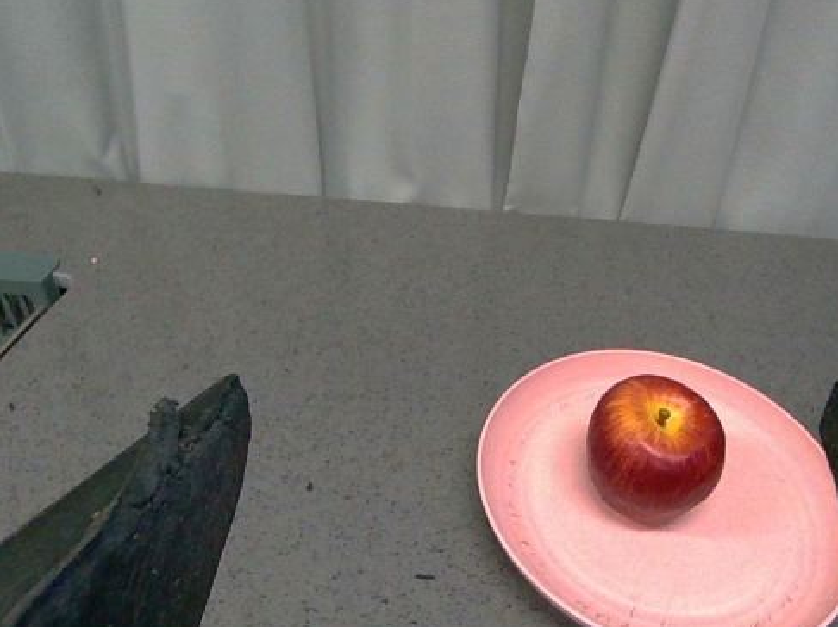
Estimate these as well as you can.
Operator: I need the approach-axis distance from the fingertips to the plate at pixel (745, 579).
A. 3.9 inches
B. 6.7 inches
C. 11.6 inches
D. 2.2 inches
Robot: B
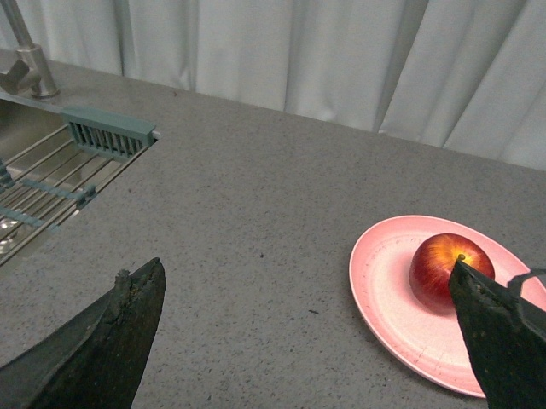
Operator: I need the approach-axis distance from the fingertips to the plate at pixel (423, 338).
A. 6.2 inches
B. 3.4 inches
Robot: A
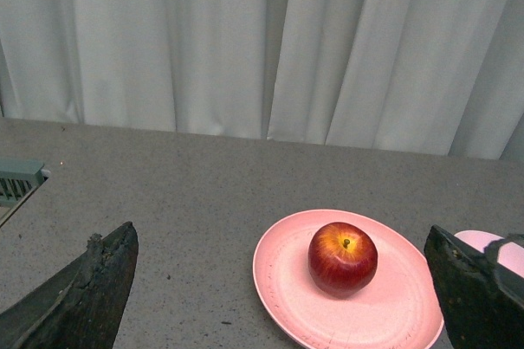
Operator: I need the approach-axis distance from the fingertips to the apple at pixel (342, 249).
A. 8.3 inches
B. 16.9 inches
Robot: A
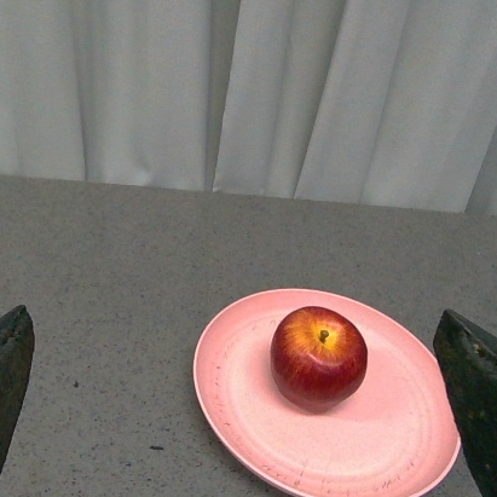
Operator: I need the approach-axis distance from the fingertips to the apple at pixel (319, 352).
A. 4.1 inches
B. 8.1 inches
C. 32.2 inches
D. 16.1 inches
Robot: B
